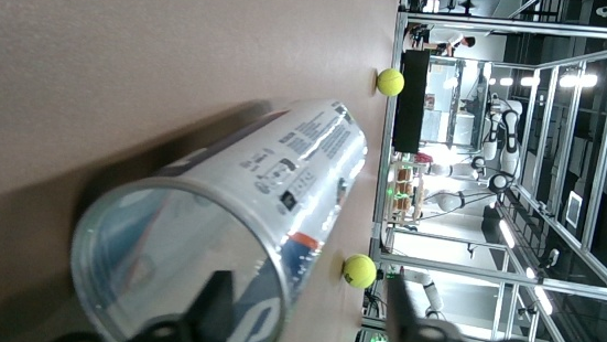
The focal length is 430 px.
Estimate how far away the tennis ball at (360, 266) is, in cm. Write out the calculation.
True span ≈ 6.5 cm
Endpoints: (360, 254), (360, 287)
Apparent span = 287 - 254 = 33 px
Distance = focal length × true span / apparent span = 430 × 6.5 / 33 = 84.7 cm
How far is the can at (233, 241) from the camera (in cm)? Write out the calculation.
True span ≈ 7.2 cm
Endpoints: (191, 154), (279, 335)
Apparent span = √((279 - 191)² + (335 - 154)²) = 201 px
Distance = focal length × true span / apparent span = 430 × 7.2 / 201 = 15.4 cm
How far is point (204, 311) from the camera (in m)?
0.130
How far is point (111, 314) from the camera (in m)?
0.156
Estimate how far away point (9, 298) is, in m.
0.121
